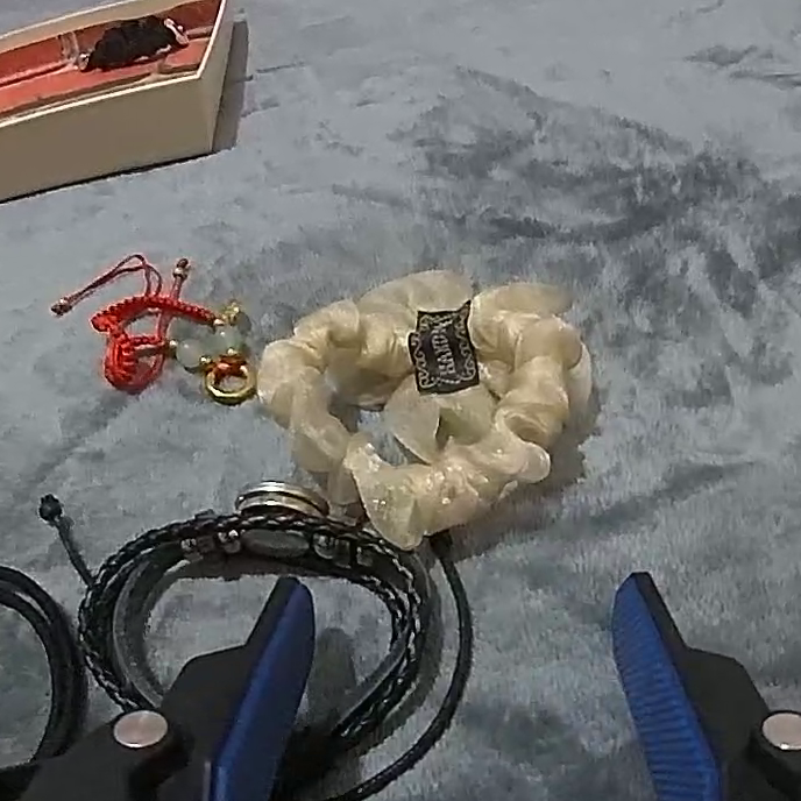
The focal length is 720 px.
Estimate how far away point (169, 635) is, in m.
0.134
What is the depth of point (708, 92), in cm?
28.3
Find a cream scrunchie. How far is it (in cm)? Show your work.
Pixel: (479, 444)
Endpoints: (297, 463), (572, 326)
Apparent size = √((572 - 297)² + (463 - 326)²) = 307 px
Real size ≈ 6.4 cm
Depth = focal length · real size / apparent size = 720 · 6.4 / 307 = 15.0 cm
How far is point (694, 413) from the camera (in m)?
0.169
